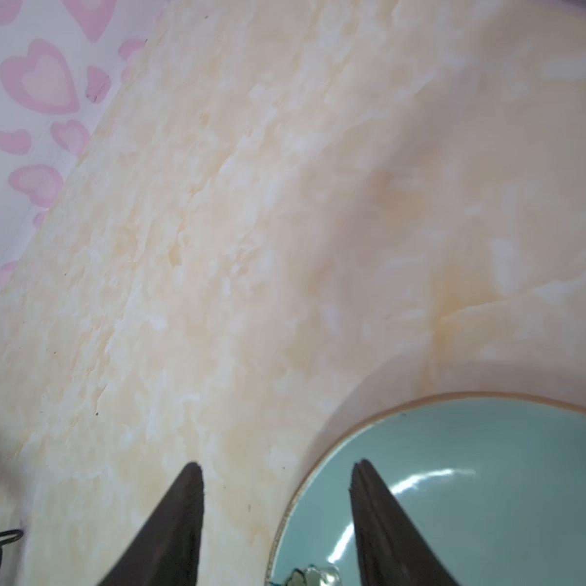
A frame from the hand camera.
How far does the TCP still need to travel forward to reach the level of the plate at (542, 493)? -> About 1.0 centimeters
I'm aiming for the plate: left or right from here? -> Right
